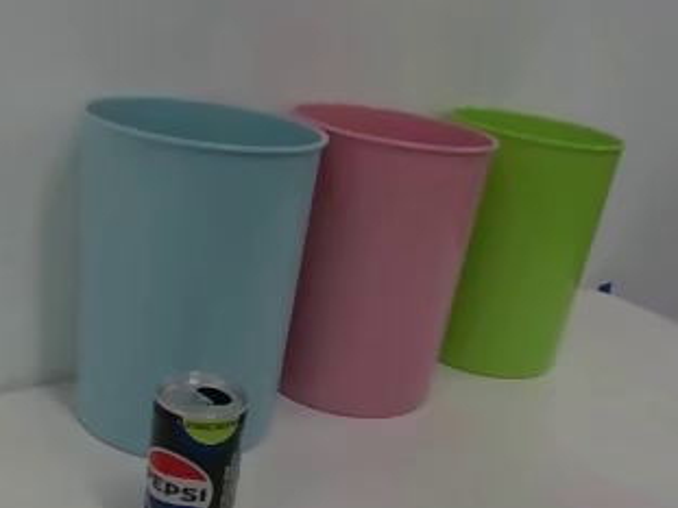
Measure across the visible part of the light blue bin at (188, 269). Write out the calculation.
Physical size: about 26.4 cm
Edge pixels: (144, 455), (207, 103)
Size in pixels = sqrt((207 - 144)^2 + (455 - 103)^2) = 358 px
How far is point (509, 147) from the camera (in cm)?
71.4
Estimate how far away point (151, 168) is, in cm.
50.8
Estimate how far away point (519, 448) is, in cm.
68.2
